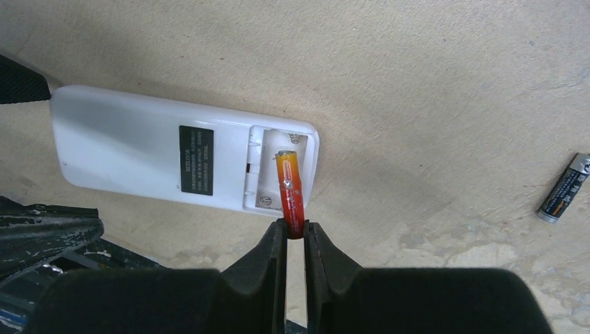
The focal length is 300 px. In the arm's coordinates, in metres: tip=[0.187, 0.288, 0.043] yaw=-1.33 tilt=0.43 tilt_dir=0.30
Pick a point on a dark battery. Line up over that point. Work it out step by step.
Dark battery: pixel (556, 203)
Where the gripper would land: (296, 224)
Error right in the image: about 0.147 m
Error up in the image: about -0.001 m
Image right, in the arm's axes = (cos(yaw), sin(yaw)) = (cos(-1.33), sin(-1.33)) = (0.238, -0.971)
Image up, in the arm's axes = (-sin(yaw), cos(yaw)) = (0.971, 0.238)
Move = error right * image right + error up * image up = 0.147 * (0.238, -0.971) + (-0.001) * (0.971, 0.238) = (0.034, -0.143) m
Goal = tip + move = (0.187, 0.288) + (0.034, -0.143) = (0.221, 0.145) m
Distance to move = sqrt(0.034^2 + (-0.143)^2) = 0.147 m
Lined up to begin with (within 0.02 m)? 0.147 >= 0.02, so no
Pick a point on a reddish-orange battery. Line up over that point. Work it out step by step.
Reddish-orange battery: pixel (287, 168)
Where the gripper would land: (296, 224)
Error right in the image: about -0.004 m
Error up in the image: about 0.029 m
Image right, in the arm's axes = (cos(yaw), sin(yaw)) = (cos(-1.33), sin(-1.33)) = (0.238, -0.971)
Image up, in the arm's axes = (-sin(yaw), cos(yaw)) = (0.971, 0.238)
Move = error right * image right + error up * image up = -0.004 * (0.238, -0.971) + 0.029 * (0.971, 0.238) = (0.027, 0.011) m
Goal = tip + move = (0.187, 0.288) + (0.027, 0.011) = (0.214, 0.299) m
Distance to move = sqrt(0.027^2 + 0.011^2) = 0.029 m
Lined up to begin with (within 0.02 m)? 0.029 >= 0.02, so no
